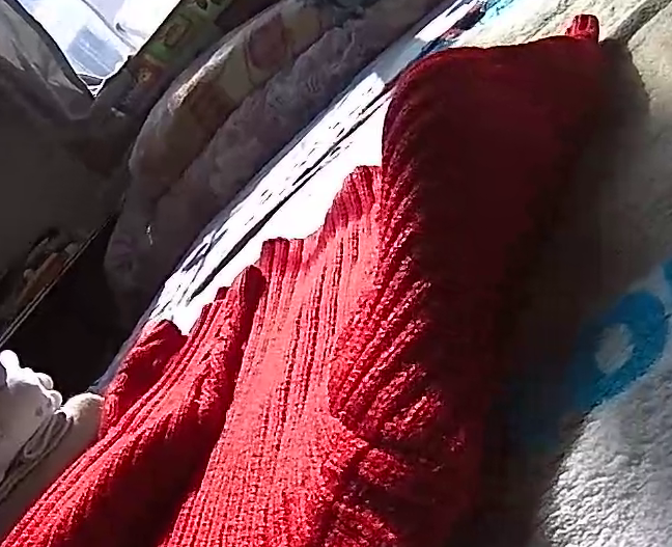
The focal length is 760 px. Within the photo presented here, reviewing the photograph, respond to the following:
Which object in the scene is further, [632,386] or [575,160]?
[575,160]

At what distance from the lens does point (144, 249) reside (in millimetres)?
1691

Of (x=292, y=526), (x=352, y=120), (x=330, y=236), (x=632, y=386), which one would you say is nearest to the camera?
(x=632, y=386)

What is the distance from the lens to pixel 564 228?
0.230 m

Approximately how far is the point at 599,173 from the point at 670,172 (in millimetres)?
39

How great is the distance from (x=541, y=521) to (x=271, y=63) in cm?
145.9

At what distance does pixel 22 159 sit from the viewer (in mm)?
2114

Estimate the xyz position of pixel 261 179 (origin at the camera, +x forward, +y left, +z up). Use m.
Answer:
(1.378, 0.132, 0.171)

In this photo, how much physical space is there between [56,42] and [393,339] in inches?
79.45

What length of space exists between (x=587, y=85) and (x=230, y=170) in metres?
1.292

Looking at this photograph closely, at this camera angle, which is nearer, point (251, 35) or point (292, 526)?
point (292, 526)

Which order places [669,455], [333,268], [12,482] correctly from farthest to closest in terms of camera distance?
[12,482] → [333,268] → [669,455]

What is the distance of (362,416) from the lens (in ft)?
0.591

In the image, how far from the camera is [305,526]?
0.578 feet

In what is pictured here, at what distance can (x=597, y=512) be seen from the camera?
0.133m

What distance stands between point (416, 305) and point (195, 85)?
4.964 feet

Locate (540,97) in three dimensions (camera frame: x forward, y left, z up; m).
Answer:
(0.253, -0.069, 0.062)

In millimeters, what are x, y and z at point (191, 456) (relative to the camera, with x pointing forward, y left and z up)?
(315, 61, -76)

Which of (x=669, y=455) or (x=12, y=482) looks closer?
(x=669, y=455)

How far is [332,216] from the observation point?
1.469ft

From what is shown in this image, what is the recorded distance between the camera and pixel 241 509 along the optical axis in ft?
0.757

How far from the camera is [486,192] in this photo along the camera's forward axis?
21.9 centimetres

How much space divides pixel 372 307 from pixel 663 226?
0.257 ft
